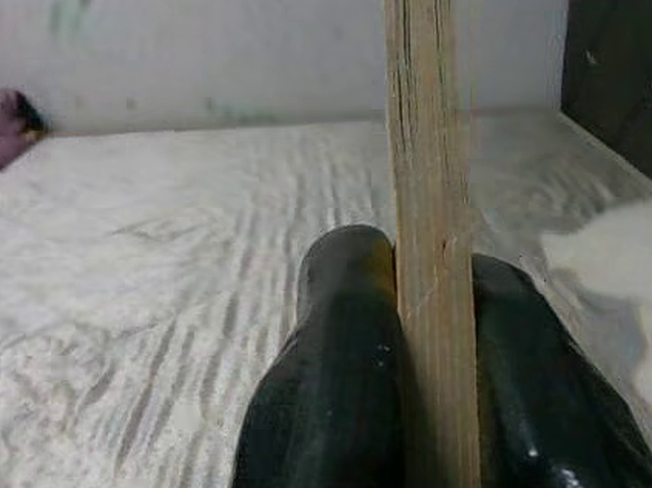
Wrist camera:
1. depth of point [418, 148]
About 8 cm.
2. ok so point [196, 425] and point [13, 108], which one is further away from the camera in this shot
Farther: point [13, 108]
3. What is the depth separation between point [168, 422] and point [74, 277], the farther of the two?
28 cm behind.
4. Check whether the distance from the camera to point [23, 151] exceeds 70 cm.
Yes
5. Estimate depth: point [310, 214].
It's about 106 cm away.
